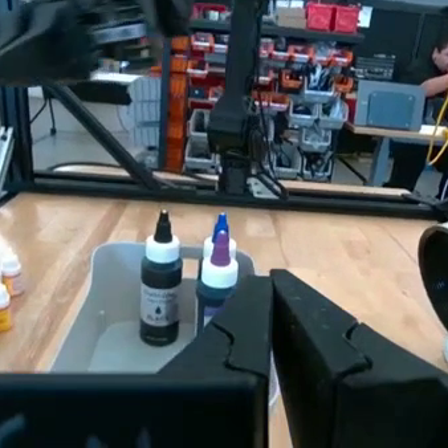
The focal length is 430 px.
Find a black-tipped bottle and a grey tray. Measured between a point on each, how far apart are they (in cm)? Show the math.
Black-tipped bottle: pixel (162, 261), depth: about 34.8 cm
Grey tray: pixel (102, 349), depth: about 36.3 cm
Difference in the image plane: about 9.2 cm
Depth difference = 36.3 - 34.8 = 1.5 cm
Distance = sqrt(difference in the image plane^2 + depth difference^2) = sqrt(9.2^2 + 1.5^2) = 9.3 cm
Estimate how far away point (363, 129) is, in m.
2.14
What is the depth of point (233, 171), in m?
0.73
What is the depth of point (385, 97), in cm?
215.1
